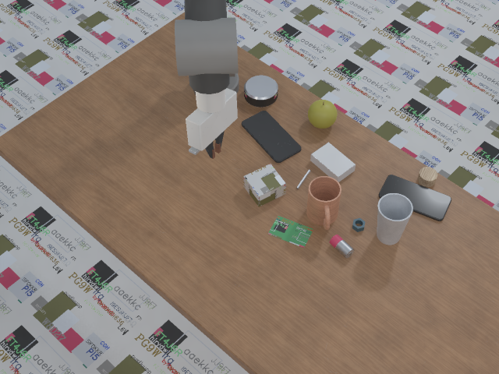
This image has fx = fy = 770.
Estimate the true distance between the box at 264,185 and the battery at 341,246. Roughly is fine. Roughly 0.2 m.
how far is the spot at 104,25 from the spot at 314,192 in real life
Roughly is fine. Roughly 2.0 m.
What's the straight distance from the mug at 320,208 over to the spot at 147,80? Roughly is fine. Roughly 0.6 m.
